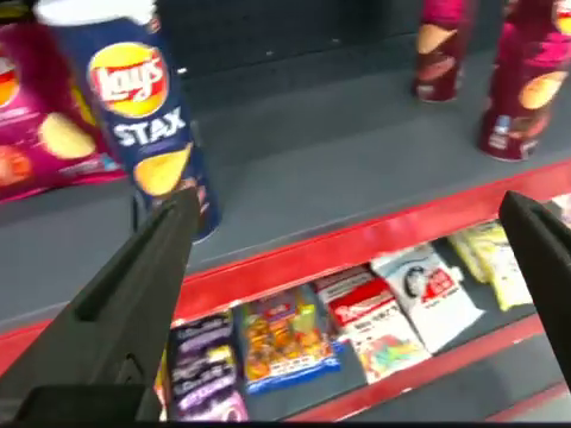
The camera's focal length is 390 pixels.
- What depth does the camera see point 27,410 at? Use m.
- 0.065 meters.
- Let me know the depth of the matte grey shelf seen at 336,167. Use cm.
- 43.1 centimeters or so.
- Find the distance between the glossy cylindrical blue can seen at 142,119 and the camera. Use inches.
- Roughly 11.3 inches from the viewpoint.
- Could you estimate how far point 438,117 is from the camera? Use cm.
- 48.7 centimeters from the camera.
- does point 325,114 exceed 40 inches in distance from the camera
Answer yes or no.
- No.
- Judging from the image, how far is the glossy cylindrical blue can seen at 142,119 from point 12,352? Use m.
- roughly 0.220 meters
